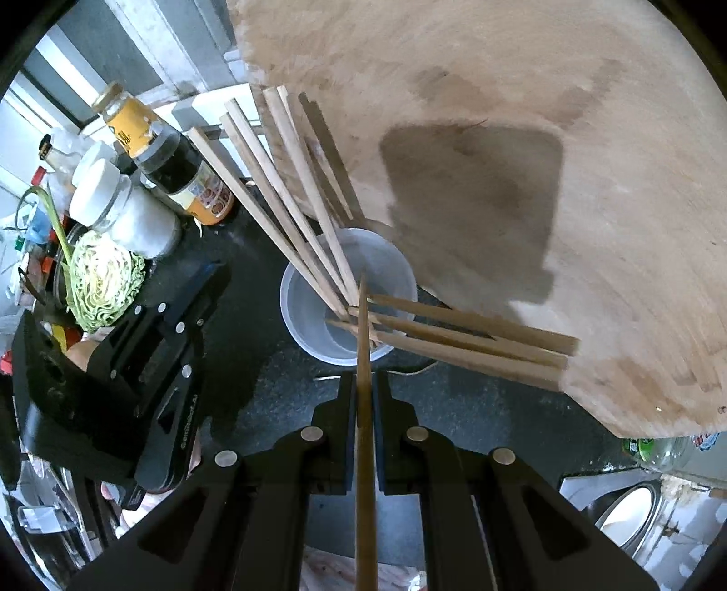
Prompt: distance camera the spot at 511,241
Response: 15.4 cm

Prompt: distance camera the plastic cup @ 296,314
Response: 20.8 cm

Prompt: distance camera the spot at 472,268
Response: 20.5 cm

